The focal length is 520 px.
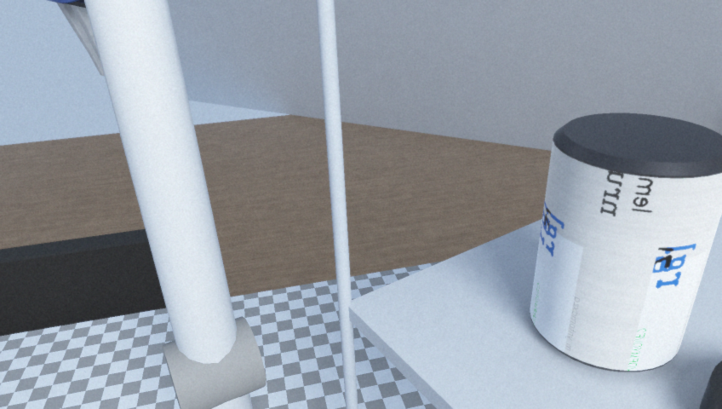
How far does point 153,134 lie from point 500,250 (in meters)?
0.24

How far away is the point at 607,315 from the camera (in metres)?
0.23

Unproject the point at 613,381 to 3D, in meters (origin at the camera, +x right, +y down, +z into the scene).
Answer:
(0.121, 0.085, 0.246)

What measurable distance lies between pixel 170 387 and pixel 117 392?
0.06 metres

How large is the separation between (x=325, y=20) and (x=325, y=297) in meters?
0.54

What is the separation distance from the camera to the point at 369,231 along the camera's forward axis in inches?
106.08

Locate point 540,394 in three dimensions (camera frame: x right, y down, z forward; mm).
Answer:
(84, 89, 241)

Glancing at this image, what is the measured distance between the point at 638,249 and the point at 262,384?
0.995 feet

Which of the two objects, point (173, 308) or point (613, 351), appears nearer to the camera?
point (613, 351)

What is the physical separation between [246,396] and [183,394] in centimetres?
6.3

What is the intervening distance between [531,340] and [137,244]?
94.7 centimetres

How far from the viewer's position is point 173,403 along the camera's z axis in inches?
22.45

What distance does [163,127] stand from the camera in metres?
0.32

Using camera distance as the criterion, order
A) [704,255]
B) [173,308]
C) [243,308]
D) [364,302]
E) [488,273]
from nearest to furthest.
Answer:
1. [704,255]
2. [364,302]
3. [488,273]
4. [173,308]
5. [243,308]

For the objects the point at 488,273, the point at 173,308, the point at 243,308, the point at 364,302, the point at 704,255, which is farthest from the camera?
the point at 243,308

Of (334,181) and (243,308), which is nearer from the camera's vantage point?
(334,181)

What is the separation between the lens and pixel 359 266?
7.894ft

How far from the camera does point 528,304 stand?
300 mm

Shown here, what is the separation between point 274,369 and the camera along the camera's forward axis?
610mm

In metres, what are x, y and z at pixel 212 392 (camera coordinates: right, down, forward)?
(-0.112, 0.141, 0.387)

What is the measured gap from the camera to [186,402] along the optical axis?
37.9 centimetres

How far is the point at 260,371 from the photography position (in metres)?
0.40

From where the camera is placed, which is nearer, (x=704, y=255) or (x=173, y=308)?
(x=704, y=255)
